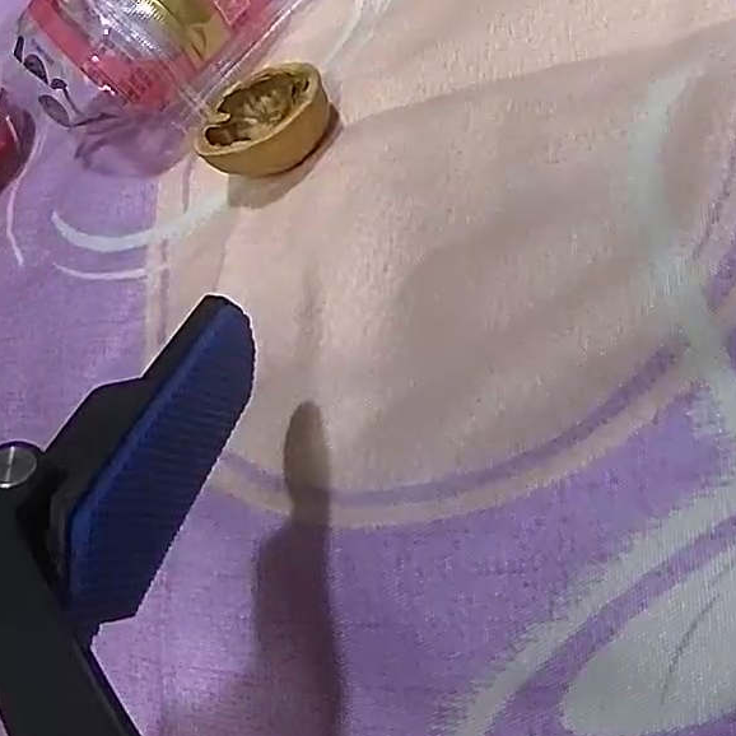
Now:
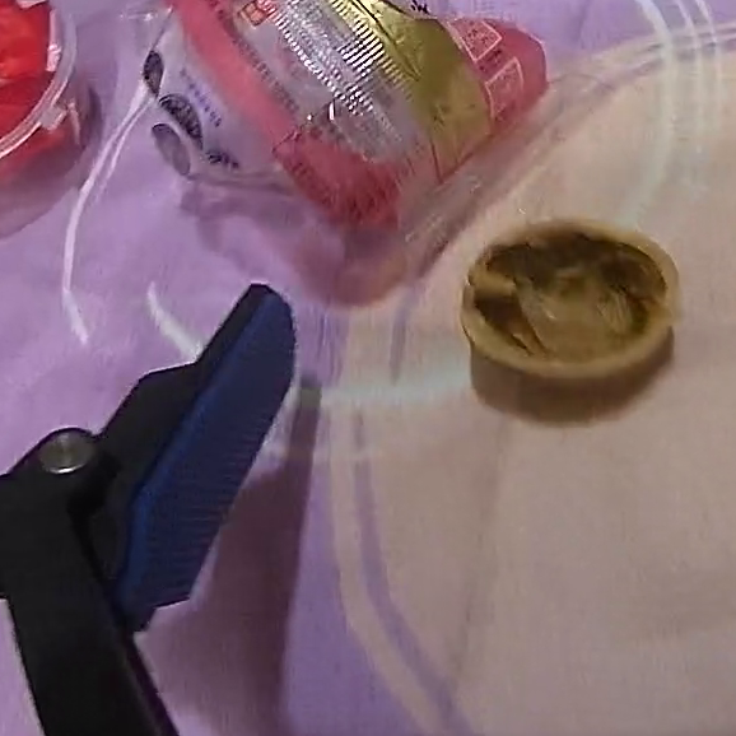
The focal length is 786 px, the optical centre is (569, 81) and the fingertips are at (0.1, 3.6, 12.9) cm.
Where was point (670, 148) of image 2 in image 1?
[358, 16]
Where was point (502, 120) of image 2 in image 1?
[239, 26]
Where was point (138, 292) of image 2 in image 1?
[48, 217]
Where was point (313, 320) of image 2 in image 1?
[141, 190]
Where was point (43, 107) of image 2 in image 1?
out of view
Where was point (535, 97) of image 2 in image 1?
[263, 6]
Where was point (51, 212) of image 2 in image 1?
[2, 194]
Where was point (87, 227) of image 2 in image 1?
[21, 192]
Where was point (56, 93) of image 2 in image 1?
out of view
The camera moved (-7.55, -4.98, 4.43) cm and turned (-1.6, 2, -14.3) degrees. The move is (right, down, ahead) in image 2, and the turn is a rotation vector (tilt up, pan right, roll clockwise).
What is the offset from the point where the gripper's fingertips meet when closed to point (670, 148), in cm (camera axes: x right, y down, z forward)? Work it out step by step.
Same point in image 1: (358, 16)
Lens distortion: small
Corrected for the turn = (358, 16) rotated by (1.6, -2, 14.3) degrees = (353, -61)
Shift in x = 353 - 670 = -317 px
Pixels from centre = 353 - 569 = -216 px
Depth = (focal length * move right - pixels from centre * move ahead) / shift = (786 * (-7.55) - (-216) * 4.43) / (-317) = (-5934.3 - (-956.88)) / (-317) = -4977.42 / (-317) = 15.7 cm
Right of the camera = (x - centre x) * depth / focal length = (670 - 569) * 15.7 / 786 = 2.0 cm
Down from the camera = (y - centre y) * depth / focal length = (148 - 81) * 15.7 / 786 = 1.3 cm
From the fingertips = (right, down, depth) - fingertips = (2.0, 1.3, 15.7) - (0.1, 3.6, 12.9) = (1.9, -2.3, 2.8) cm
Would closing now pinch that exact spot? no
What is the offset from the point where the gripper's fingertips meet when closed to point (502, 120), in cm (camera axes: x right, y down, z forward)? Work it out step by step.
Same point in image 1: (239, 26)
Lens distortion: too large to triangulate
Estimated depth ≈ 14.7 cm
Right of the camera = (x - centre x) * depth / focal length = (502 - 569) * 14.7 / 786 = -1.3 cm
Down from the camera = (y - centre y) * depth / focal length = (120 - 81) * 14.7 / 786 = 0.7 cm
From the fingertips = (right, down, depth) - fingertips = (-1.3, 0.7, 14.7) - (0.1, 3.6, 12.9) = (-1.4, -2.9, 1.8) cm
Would closing now pinch that exact spot? no
